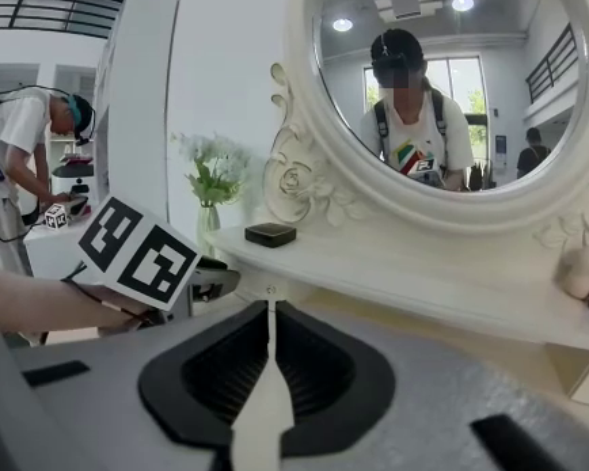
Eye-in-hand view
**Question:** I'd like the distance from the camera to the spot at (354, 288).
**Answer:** By my estimate, the spot at (354, 288) is 0.211 metres from the camera.

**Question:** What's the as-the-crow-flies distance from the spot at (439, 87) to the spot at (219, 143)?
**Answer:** The distance separating the spot at (439, 87) and the spot at (219, 143) is roughly 0.373 metres.

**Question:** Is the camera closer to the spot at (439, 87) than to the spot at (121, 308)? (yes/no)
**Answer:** no

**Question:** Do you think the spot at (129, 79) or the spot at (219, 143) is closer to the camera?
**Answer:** Between the spot at (129, 79) and the spot at (219, 143), the one more in the foreground is the spot at (219, 143).

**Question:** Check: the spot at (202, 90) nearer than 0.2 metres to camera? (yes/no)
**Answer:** no

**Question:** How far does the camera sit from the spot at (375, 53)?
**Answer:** The z-distance from the camera to the spot at (375, 53) is 0.240 metres.

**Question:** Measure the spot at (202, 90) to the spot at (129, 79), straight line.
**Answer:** The spot at (202, 90) and the spot at (129, 79) sit about 0.419 metres from each other.

